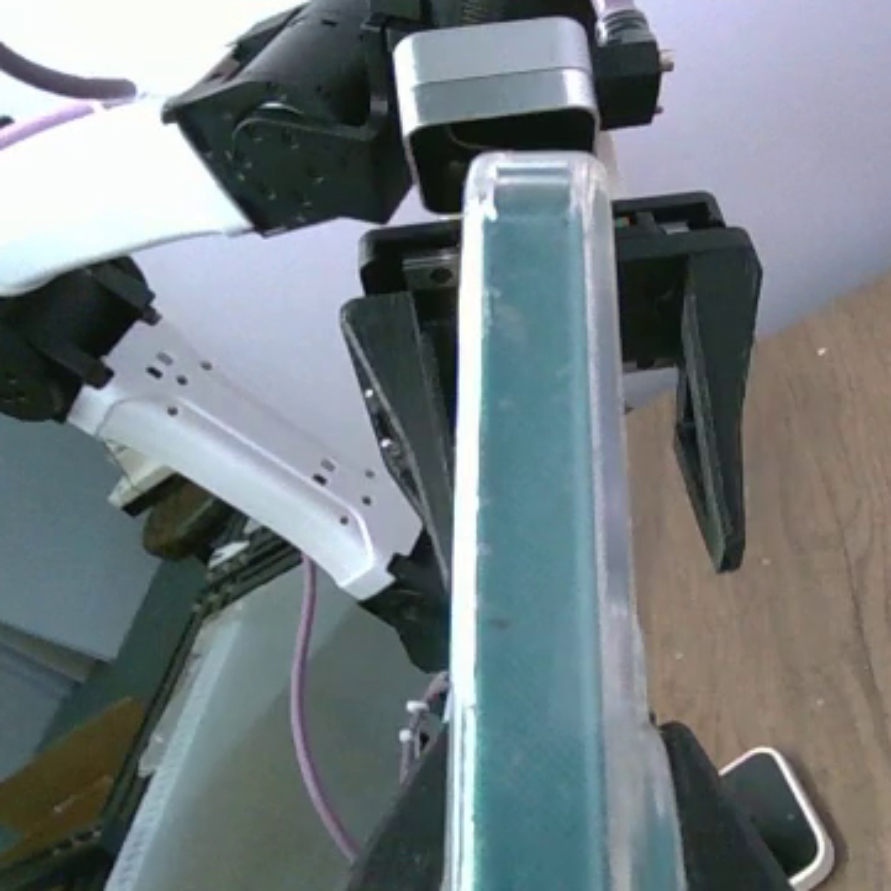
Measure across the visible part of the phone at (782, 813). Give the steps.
Physical size ~ 7.5 cm
Endpoints: (743, 754), (825, 877)
Size in the image = sqrt((825 - 743)**2 + (877 - 754)**2) = 148 px
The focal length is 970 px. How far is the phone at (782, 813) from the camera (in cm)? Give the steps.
Distance = focal length * physical size / size in the image = 970 * 7.5 / 148 = 49.2 cm
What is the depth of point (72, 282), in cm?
48.2
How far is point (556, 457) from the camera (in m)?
0.064
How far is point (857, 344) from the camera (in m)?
0.694
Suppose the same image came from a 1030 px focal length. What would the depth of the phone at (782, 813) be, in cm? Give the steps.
Distance = focal length * physical size / size in the image = 1030 * 7.5 / 148 = 52.2 cm
